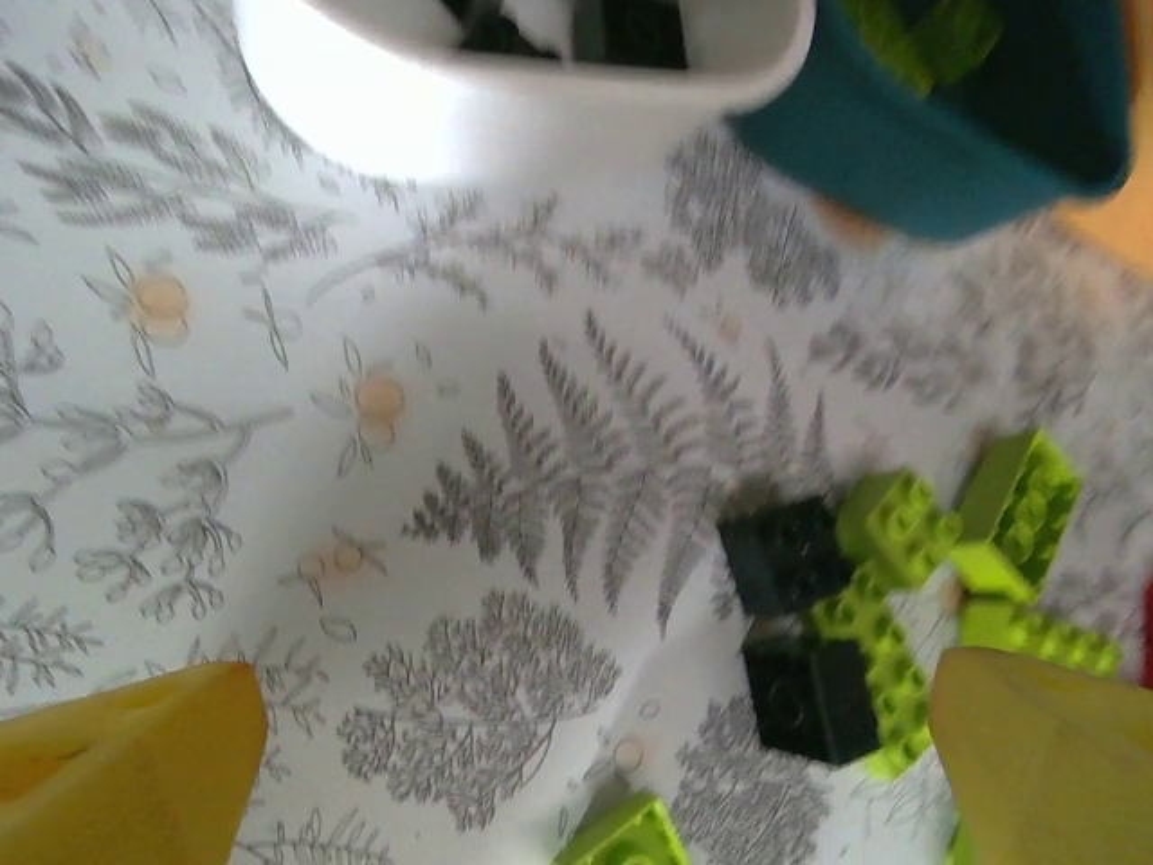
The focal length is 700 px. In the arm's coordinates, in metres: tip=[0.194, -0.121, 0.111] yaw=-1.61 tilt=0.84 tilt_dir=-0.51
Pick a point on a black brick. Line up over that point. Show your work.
Black brick: pixel (784, 563)
Going straight down, the gripper lands at: (421, 664)
Error right in the picture ~ 0.104 m
Error up in the picture ~ 0.027 m
Picture right, in the arm's axes = (cos(yaw), sin(yaw)) = (cos(-1.61), sin(-1.61)) = (-0.039, -0.999)
Picture up, in the arm's axes = (-sin(yaw), cos(yaw)) = (0.999, -0.039)
Move = error right * picture right + error up * picture up = 0.104 * (-0.039, -0.999) + 0.027 * (0.999, -0.039) = (0.023, -0.105) m
New position = tip + move = (0.194, -0.121) + (0.023, -0.105) = (0.217, -0.226) m
Distance to move = sqrt(0.023**2 + (-0.105)**2) = 0.107 m
Lined up already (within 0.02 m)? 0.107 >= 0.02, so no
